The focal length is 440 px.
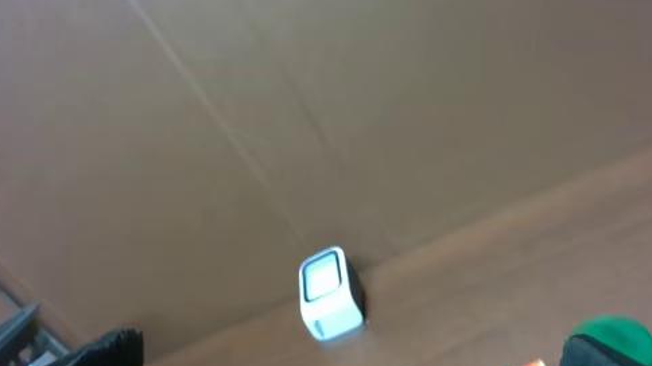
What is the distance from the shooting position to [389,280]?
74.0 centimetres

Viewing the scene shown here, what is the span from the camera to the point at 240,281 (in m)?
0.89

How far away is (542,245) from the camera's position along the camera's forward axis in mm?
592

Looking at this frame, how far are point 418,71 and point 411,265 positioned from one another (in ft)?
1.05

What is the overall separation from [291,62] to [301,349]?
1.517 ft

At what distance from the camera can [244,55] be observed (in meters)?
0.70

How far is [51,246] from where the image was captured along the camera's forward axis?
3.075ft

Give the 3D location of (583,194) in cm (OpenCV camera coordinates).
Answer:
(38.9, 1.7, 63.2)

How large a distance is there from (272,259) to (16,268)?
0.59 metres

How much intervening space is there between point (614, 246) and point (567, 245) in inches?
2.35

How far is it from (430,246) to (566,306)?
28.7 centimetres

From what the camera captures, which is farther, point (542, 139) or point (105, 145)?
point (105, 145)

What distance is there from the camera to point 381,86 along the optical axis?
2.220 feet

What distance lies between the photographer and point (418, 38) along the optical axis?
639 mm

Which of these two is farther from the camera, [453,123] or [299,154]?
[299,154]

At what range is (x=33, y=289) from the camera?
1.00m

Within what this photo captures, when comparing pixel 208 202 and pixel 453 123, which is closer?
pixel 453 123

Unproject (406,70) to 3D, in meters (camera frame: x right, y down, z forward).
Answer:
(0.123, -0.170, 0.661)

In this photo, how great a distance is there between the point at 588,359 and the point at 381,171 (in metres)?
0.66

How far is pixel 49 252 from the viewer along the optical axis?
946 millimetres

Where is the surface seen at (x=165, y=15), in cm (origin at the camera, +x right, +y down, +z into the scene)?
(-24.6, -25.8, 69.3)
